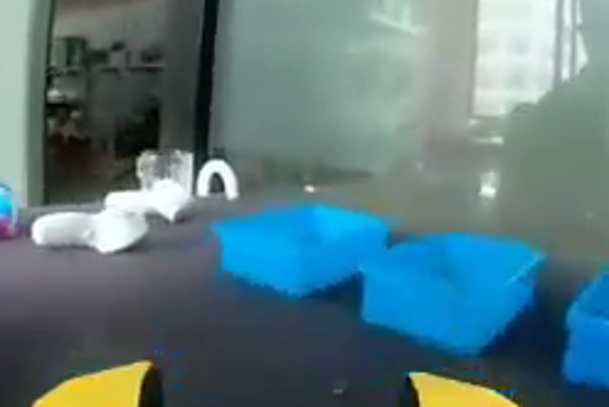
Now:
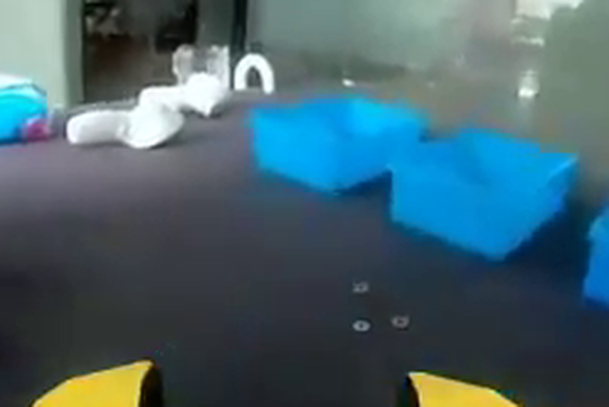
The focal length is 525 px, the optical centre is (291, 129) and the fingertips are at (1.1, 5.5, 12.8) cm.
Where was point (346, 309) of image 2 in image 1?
out of view
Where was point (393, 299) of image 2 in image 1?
[372, 397]
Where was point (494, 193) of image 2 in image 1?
[465, 290]
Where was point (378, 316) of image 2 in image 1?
out of view
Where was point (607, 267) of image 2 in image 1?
[585, 350]
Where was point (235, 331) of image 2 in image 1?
out of view
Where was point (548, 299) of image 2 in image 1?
[528, 386]
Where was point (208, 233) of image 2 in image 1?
[178, 337]
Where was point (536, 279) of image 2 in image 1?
[513, 370]
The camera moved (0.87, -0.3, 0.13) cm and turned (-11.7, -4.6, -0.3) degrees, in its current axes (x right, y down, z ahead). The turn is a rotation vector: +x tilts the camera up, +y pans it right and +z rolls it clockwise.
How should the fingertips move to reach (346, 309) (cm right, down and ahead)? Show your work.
Match in image 1: out of view, so can't triangulate
Depth by eye ≈ 29.8 cm
Right of the camera ≈ 3.3 cm
Down from the camera ≈ 10.7 cm
Offset = (right, down, depth) - fingertips = (3.3, 10.7, 29.8) - (1.1, 5.5, 12.8) = (2.2, 5.2, 17.0) cm
Would the fingertips close on that exact spot? no
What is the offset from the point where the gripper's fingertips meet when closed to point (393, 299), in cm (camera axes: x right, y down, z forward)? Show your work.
Match in image 1: (372, 397)
Lens distortion: too large to triangulate
Depth by eye ≈ 30.9 cm
Right of the camera ≈ 6.3 cm
Down from the camera ≈ 10.6 cm
Offset = (right, down, depth) - fingertips = (6.3, 10.6, 30.9) - (1.1, 5.5, 12.8) = (5.2, 5.1, 18.1) cm
Would the fingertips close on that exact spot? no
